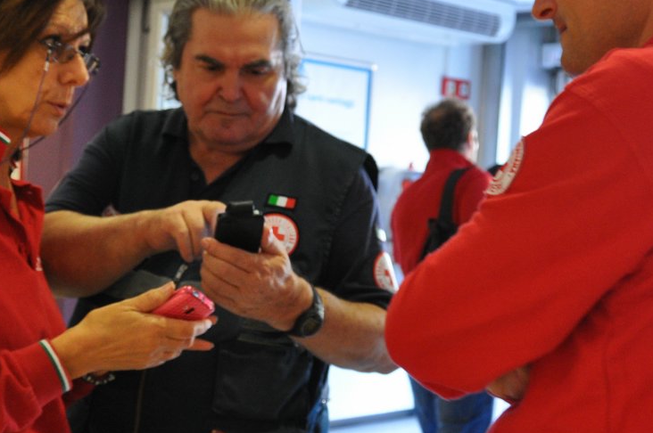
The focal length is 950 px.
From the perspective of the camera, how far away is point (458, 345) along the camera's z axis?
1090 mm

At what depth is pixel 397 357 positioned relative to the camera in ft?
3.71

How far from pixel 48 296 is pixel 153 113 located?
589mm

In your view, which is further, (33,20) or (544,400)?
(33,20)

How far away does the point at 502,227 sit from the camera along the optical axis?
3.51ft

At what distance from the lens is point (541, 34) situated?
7356 mm

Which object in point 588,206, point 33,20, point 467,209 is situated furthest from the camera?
point 467,209

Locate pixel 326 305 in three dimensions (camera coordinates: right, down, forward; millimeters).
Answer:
(-2, 144, 1558)

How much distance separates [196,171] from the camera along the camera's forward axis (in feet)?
5.91

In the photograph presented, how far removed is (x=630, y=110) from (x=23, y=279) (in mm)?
848

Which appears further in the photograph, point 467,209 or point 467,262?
point 467,209

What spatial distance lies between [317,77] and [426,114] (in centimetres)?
186

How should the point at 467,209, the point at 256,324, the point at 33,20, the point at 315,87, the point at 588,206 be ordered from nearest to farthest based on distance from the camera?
1. the point at 588,206
2. the point at 33,20
3. the point at 256,324
4. the point at 467,209
5. the point at 315,87

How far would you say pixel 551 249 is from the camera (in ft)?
3.44

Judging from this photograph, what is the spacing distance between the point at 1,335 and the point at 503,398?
26.5 inches

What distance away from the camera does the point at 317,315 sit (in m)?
1.51

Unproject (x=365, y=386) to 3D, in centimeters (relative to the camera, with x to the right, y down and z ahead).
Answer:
(24, 110, 623)

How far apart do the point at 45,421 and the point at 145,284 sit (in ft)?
1.09

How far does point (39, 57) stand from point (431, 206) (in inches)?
111

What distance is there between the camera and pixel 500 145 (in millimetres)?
7268

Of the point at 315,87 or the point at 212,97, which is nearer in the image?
the point at 212,97

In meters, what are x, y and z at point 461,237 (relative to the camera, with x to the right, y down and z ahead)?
(0.15, 0.02, 1.10)

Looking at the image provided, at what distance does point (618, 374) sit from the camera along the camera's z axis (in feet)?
3.46
